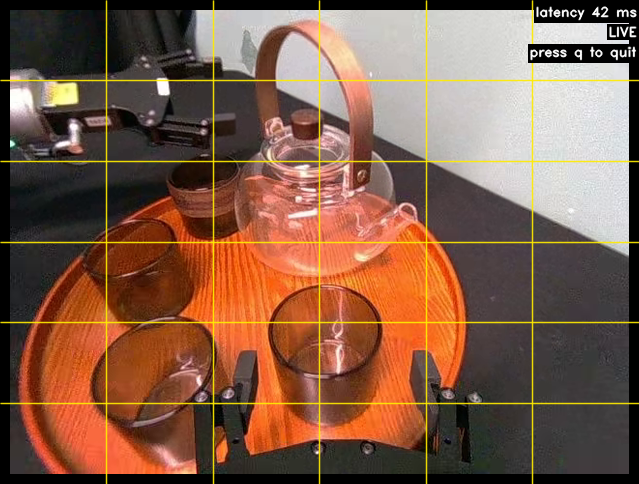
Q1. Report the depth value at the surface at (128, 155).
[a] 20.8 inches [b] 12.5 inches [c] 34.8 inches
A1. a

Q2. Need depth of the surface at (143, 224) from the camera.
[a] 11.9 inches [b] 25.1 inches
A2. a

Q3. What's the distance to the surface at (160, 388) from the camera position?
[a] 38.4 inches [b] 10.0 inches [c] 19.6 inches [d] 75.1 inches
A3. b

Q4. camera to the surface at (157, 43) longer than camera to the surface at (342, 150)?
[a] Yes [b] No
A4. a

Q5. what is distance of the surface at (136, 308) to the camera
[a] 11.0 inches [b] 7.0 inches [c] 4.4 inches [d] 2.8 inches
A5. a

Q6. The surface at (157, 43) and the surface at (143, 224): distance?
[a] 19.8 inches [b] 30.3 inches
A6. b

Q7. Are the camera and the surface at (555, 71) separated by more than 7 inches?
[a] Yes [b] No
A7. a

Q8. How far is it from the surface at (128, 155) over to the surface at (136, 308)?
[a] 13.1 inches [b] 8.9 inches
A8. a

